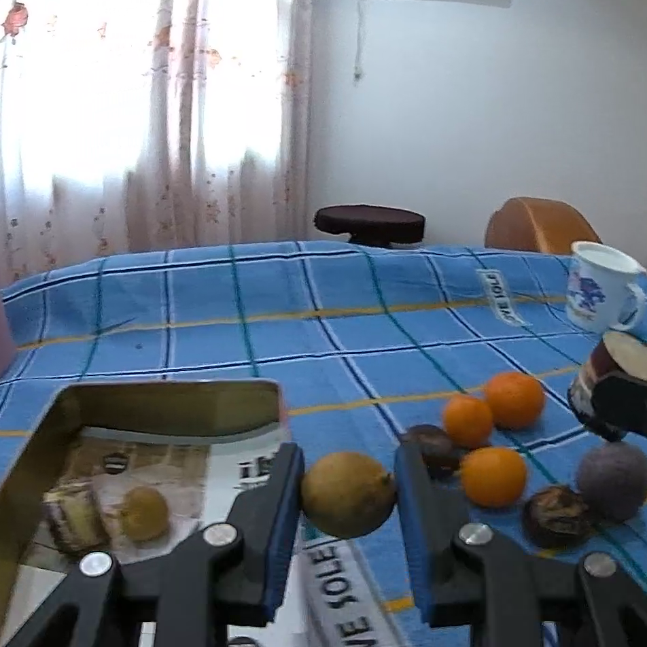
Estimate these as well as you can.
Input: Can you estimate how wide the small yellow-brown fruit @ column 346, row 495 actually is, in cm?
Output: 2.4 cm.
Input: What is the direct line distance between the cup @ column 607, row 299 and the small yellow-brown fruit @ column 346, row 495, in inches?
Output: 18.6 in.
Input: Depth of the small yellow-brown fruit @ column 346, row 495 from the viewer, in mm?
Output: 101 mm.
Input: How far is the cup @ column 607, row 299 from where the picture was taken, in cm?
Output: 43.6 cm.
